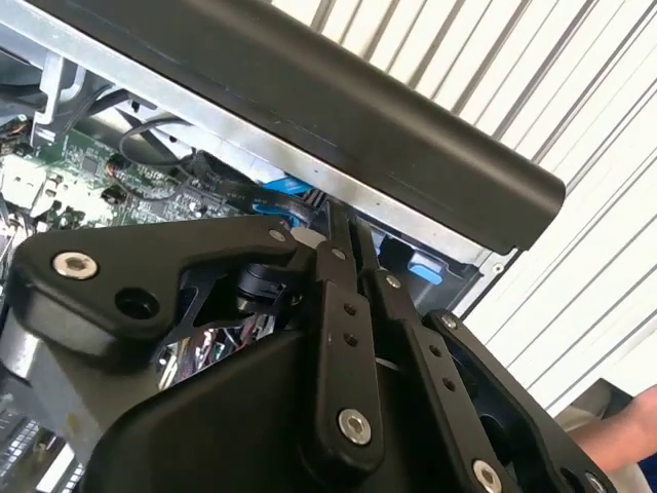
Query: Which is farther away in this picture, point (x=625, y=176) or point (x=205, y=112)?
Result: point (x=625, y=176)
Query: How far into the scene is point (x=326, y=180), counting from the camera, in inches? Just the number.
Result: 6
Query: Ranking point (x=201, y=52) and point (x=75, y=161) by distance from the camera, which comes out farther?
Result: point (x=75, y=161)
